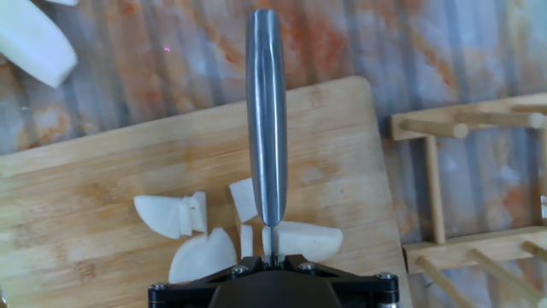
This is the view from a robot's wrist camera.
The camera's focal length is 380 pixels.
The camera depth at pixel (x=421, y=169) is 0.327 metres.
The camera depth at pixel (x=62, y=97) is 0.324 metres.
The camera depth at pixel (x=75, y=100) is 0.325 metres.
The camera depth at pixel (x=16, y=83) is 0.323 metres.
The camera depth at pixel (x=10, y=130) is 0.327 metres.
The camera depth at pixel (x=296, y=93) is 0.308 metres.
Along the camera's viewing axis, pixel (x=300, y=24) is 0.318 metres out.
